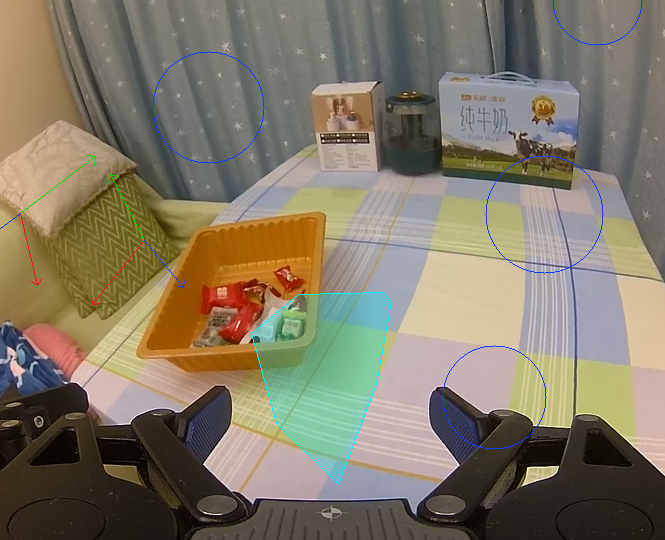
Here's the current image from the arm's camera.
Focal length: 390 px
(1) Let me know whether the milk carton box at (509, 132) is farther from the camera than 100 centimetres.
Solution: no
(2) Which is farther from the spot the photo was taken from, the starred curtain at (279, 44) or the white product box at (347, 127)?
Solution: the starred curtain
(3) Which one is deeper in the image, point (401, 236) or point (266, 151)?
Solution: point (266, 151)
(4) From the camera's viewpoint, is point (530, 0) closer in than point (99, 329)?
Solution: yes
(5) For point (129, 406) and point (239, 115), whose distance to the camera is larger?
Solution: point (239, 115)
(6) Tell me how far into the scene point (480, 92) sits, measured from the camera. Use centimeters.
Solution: approx. 64.6 centimetres
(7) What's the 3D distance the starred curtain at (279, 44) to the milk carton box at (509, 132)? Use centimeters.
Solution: approx. 66.1 centimetres
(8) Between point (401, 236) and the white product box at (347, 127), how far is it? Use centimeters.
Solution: approx. 31.5 centimetres
